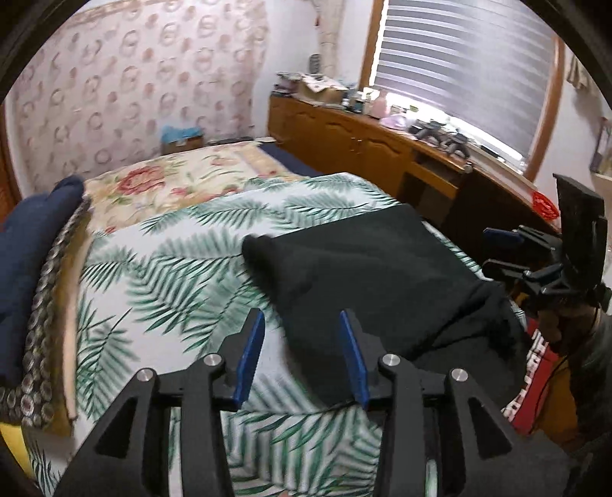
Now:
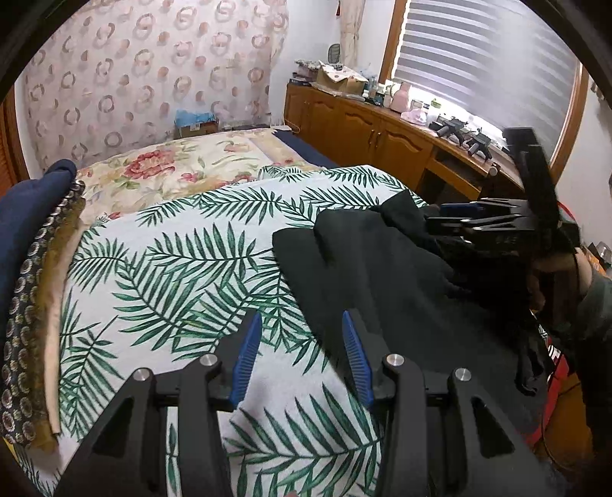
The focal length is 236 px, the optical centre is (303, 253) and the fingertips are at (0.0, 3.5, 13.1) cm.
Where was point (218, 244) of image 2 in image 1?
[215, 246]
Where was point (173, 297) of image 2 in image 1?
[179, 290]
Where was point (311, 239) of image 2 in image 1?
[299, 242]
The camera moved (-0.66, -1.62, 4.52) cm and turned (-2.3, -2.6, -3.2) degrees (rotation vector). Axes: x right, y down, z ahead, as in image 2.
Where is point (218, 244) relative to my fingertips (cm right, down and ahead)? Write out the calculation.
Same point in image 1: (215, 246)
Lens distortion: small
Without the rotation = (215, 246) rotated by (2.3, 2.6, 3.2) degrees = (228, 232)
Disparity in y = 232 - 244 = -12 px
Pixels from centre = 232 - 253 = -21 px
Depth = (focal length * move down - pixels from centre * move ahead) / disparity = (236 * (-1.62) - (-21) * 4.52) / (-12) = (-382.32 - (-94.92)) / (-12) = -287.4 / (-12) = 23.9 cm
Right of the camera: about -9.1 cm
Down from the camera: about -0.9 cm
From the fingertips = (right, down, depth) - fingertips = (-9.1, -0.9, 23.9) - (0.0, 3.5, 13.1) = (-9.1, -4.4, 10.8) cm
If I closed now, would that point be between the fingertips? no
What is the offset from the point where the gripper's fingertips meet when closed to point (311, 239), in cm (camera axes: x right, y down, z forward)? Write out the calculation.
Same point in image 1: (299, 242)
Lens distortion: small
Without the rotation = (299, 242) rotated by (2.3, 2.6, 3.2) degrees = (311, 233)
Disparity in y = 233 - 239 = -6 px, too small to triangulate
Depth by eye: about 24.2 cm
Right of the camera = (x - centre x) * depth / focal length = (311 - 303) * 24.2 / 236 = 0.8 cm
Down from the camera = (y - centre y) * depth / focal length = (239 - 253) * 24.2 / 236 = -1.4 cm
From the fingertips = (right, down, depth) - fingertips = (0.8, -1.4, 24.2) - (0.0, 3.5, 13.1) = (0.8, -4.9, 11.1) cm
If I closed now, would that point be between the fingertips? no
